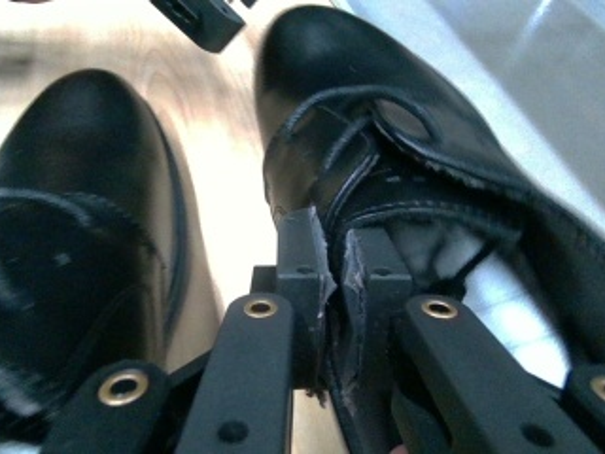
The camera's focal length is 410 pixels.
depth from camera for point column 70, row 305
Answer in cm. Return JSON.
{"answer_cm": 7.4}
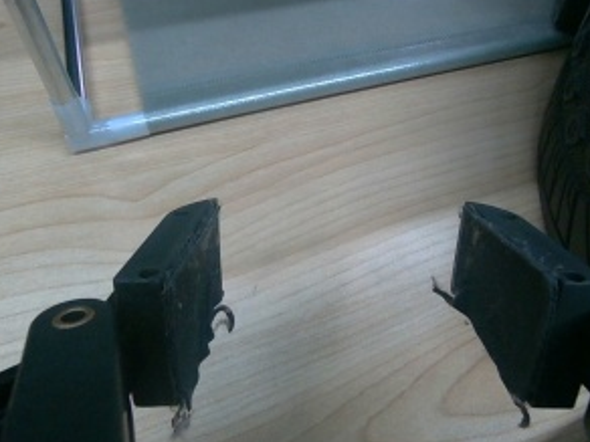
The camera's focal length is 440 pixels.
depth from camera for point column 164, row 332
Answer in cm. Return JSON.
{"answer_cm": 7.3}
